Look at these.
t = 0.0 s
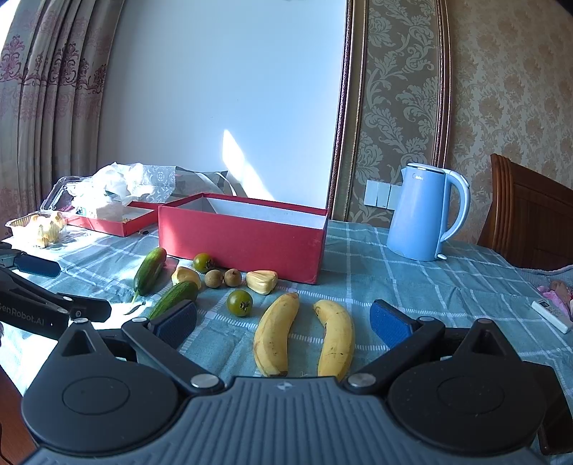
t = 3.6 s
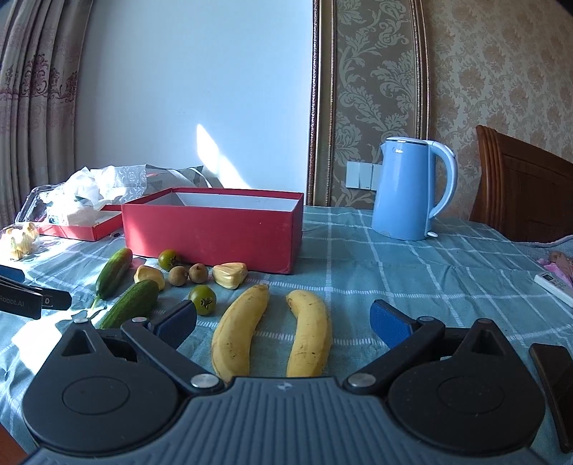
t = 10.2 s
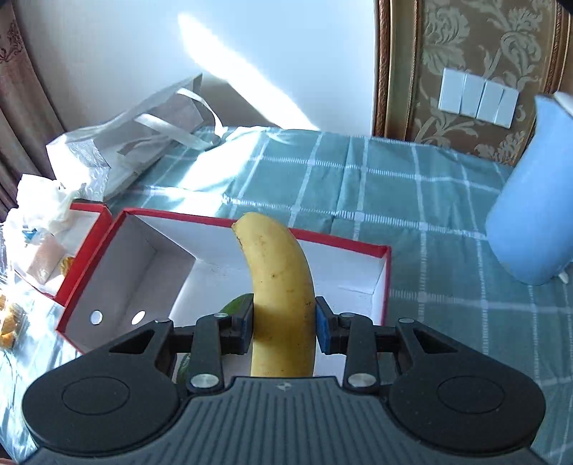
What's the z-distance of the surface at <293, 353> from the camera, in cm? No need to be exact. 11
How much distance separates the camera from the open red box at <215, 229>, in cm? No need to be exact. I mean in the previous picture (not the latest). 39
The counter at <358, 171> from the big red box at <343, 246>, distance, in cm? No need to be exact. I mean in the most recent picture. 22
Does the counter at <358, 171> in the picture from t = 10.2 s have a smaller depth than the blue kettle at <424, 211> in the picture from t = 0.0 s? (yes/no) Yes.
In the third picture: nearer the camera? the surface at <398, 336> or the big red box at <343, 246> surface at <398, 336>
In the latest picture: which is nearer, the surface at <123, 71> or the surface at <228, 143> surface at <228, 143>
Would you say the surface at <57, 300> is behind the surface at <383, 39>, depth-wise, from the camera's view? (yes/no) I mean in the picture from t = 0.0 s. No.
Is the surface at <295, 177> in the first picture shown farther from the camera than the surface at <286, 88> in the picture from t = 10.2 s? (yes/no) Yes.
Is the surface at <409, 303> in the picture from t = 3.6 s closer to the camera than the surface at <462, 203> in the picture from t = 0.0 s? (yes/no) Yes.
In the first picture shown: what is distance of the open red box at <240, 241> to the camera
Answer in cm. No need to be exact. 44
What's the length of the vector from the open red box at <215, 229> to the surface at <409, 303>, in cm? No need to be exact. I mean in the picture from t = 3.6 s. 30
